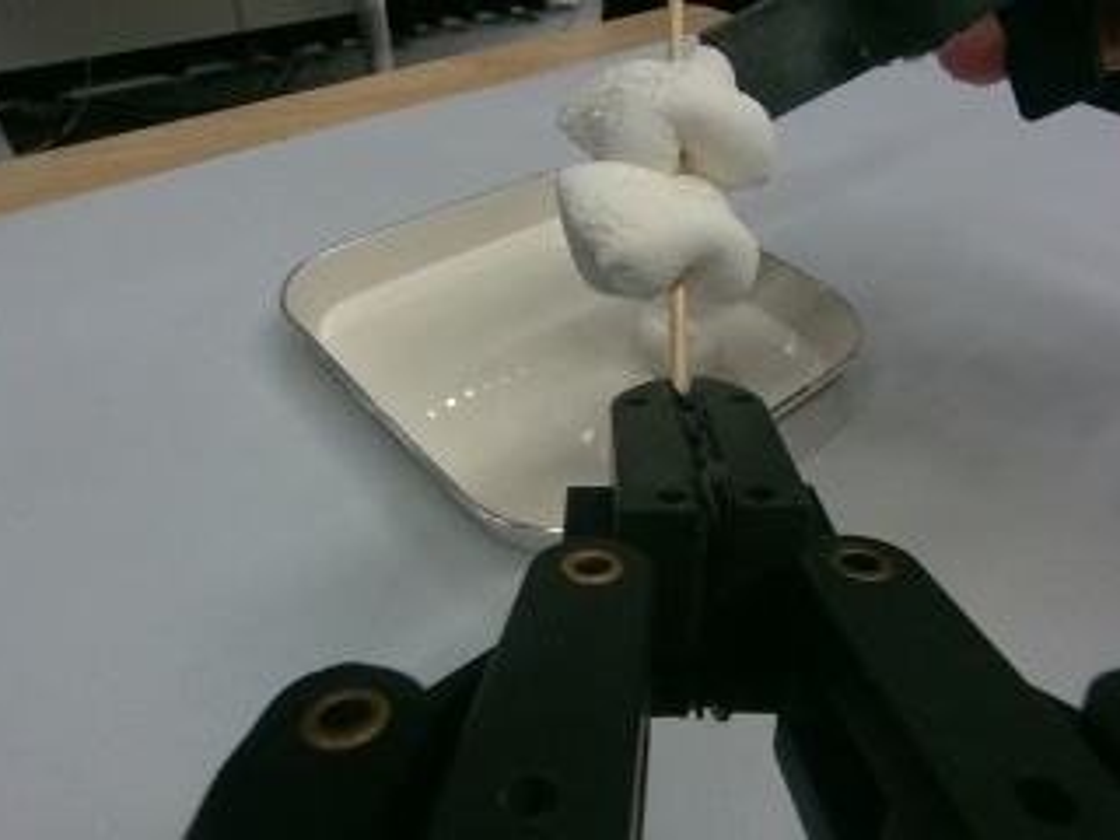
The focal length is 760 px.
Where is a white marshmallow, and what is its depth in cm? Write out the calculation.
Position in the image: (656, 113)
Edges: (659, 169), (682, 63)
Span in pixels = √((682 − 659)² + (169 − 63)²) = 108 px
True span ≈ 2.4 cm
Distance from the camera = focal length × true span ÷ span in pixels = 760 × 2.4 ÷ 108 = 16.9 cm
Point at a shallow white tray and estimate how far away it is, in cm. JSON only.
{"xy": [481, 351], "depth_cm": 25.5}
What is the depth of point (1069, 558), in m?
0.21
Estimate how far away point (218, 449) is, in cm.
21.9
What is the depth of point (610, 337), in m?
0.26
